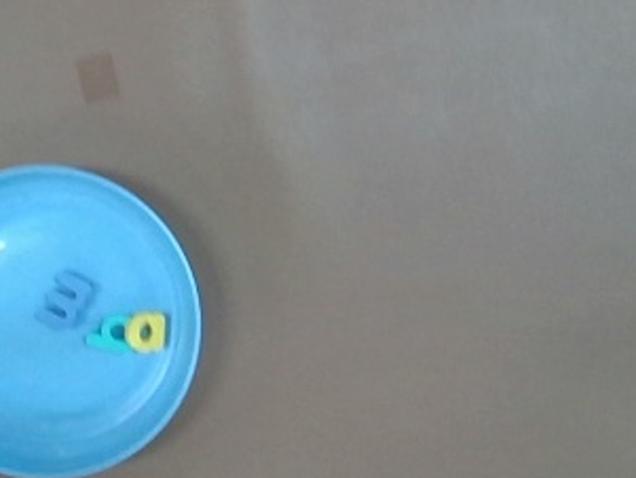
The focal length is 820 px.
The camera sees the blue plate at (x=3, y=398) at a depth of 522 millimetres.
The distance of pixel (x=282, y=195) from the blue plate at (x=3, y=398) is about 226 millimetres.
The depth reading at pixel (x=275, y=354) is 543 millimetres.
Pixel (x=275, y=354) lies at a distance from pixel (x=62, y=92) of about 220 millimetres.
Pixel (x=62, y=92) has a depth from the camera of 512 millimetres.
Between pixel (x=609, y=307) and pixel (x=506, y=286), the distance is 70 millimetres.
